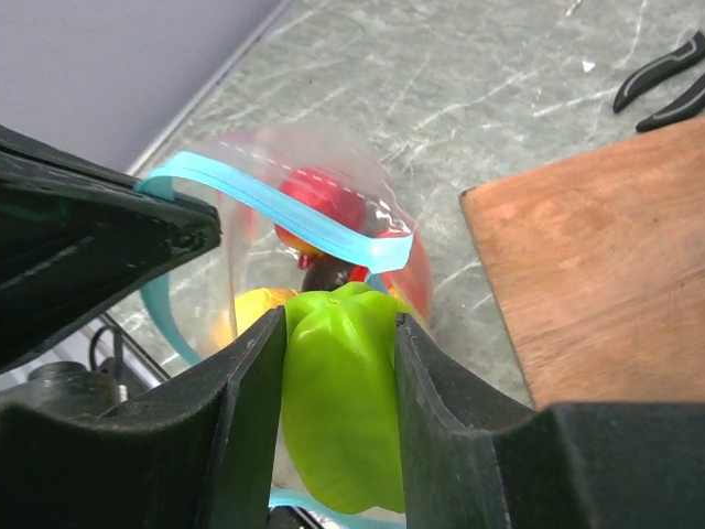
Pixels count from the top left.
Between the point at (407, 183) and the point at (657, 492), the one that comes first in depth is the point at (657, 492).
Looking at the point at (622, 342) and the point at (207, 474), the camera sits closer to the point at (207, 474).
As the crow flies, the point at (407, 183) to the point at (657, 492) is 40 cm.
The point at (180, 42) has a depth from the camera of 53 cm.
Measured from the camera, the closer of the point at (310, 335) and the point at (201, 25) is the point at (310, 335).
